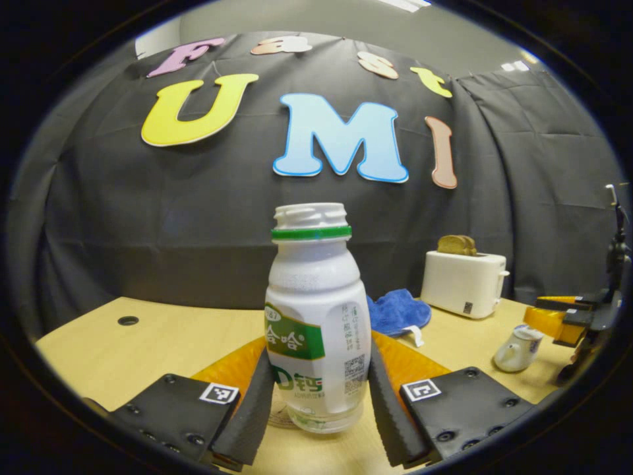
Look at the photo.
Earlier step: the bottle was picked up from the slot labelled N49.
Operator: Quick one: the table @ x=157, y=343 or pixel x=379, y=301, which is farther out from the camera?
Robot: pixel x=379, y=301
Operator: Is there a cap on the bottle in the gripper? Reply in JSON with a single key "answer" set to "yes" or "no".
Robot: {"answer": "no"}
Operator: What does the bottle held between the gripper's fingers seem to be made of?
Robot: It seems to be made of white plastic.
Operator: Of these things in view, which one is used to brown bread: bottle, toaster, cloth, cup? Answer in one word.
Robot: Toaster
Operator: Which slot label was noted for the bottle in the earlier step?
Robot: Slot N49
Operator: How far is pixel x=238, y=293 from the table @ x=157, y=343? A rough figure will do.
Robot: approximately 25 centimetres
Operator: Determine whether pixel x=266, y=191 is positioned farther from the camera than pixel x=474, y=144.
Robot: no
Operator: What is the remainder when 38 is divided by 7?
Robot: The remainder is 3
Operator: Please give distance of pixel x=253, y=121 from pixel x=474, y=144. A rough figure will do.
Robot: approximately 93 centimetres
